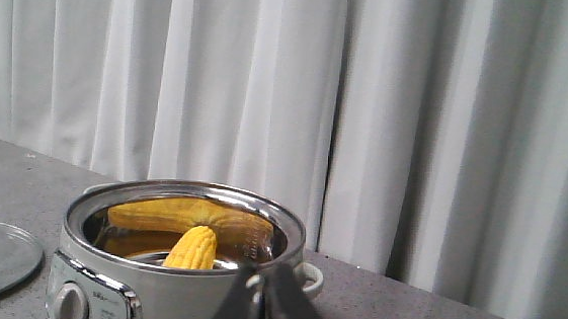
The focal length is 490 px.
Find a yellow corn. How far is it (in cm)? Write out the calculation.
Location: (191, 247)
Endpoints: (173, 247), (217, 247)
Apparent size = 217 - 173 = 44 px
Physical size ≈ 4.8 cm
Distance from the camera = focal length · physical size / apparent size = 490 · 4.8 / 44 = 53.5 cm
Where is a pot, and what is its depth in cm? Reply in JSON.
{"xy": [174, 308], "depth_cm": 38.5}
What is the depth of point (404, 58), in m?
0.686
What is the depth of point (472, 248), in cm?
71.7
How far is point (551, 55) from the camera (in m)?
0.639
